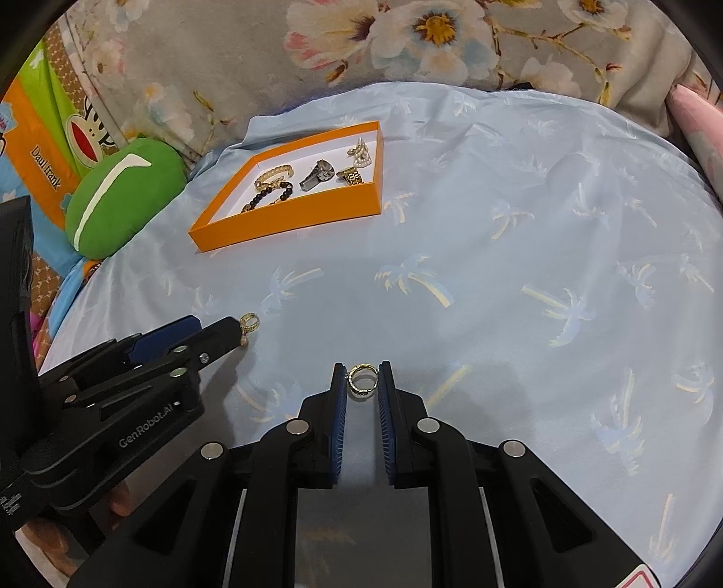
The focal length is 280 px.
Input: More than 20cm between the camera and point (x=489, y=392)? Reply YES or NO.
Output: NO
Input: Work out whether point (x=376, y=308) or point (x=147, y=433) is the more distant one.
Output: The farther one is point (x=376, y=308).
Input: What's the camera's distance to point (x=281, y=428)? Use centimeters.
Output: Looks like 7.5cm.
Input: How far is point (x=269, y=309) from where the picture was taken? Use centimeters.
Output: Looks like 18.8cm.
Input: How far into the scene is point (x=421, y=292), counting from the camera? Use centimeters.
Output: Roughly 16.6cm.
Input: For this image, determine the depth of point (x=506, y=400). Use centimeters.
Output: I'd say 11.2cm.
